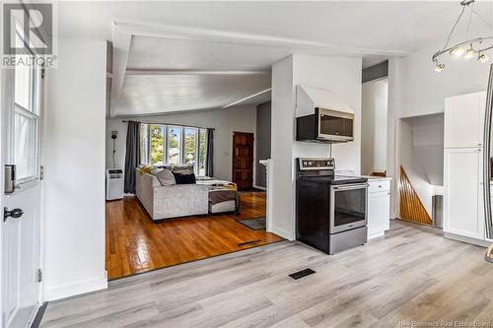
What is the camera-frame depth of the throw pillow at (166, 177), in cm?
429.7
